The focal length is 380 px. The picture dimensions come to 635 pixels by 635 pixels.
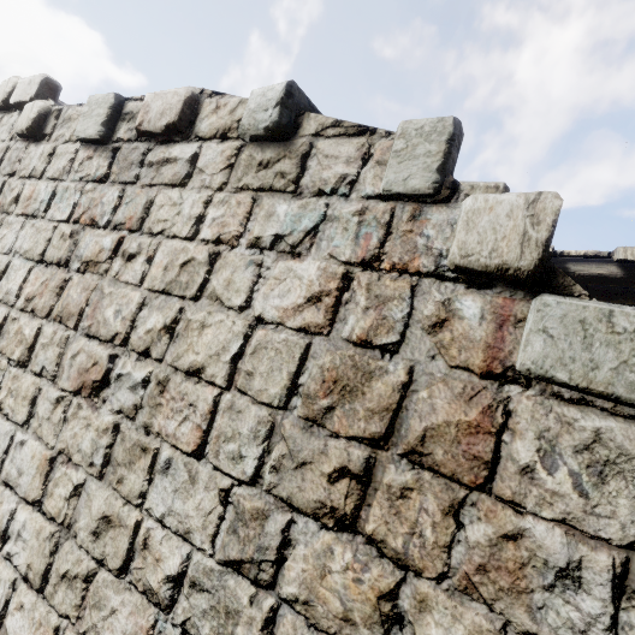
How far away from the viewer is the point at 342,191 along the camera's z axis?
2.26 metres

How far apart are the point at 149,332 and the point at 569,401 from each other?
2.45m

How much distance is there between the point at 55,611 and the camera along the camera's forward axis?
8.71 ft

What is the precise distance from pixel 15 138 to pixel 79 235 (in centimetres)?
211

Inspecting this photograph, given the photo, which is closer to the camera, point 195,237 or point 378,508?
point 378,508

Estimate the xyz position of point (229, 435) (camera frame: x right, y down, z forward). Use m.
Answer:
(-0.49, 0.66, 2.23)

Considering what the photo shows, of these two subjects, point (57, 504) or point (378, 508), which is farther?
point (57, 504)

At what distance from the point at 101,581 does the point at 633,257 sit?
18.6 feet

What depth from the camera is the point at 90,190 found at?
11.4ft

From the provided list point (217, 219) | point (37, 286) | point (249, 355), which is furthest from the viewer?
point (37, 286)

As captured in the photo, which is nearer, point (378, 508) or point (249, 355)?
point (378, 508)

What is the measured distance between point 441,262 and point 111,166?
10.0ft

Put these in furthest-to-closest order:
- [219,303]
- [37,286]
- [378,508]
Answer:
[37,286] > [219,303] > [378,508]

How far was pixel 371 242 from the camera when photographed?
2.09m

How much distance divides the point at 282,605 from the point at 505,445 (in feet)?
4.31

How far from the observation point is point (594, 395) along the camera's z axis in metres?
1.46

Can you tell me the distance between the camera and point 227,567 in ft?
6.90

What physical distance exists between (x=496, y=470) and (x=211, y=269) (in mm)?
1996

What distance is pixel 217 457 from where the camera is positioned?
2.25m

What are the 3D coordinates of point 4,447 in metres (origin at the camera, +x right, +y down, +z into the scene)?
(-2.50, 1.03, 3.28)

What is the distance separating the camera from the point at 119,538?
251 cm

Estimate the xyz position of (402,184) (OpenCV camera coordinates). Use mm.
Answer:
(461, -721, 2023)

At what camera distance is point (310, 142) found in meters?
2.46
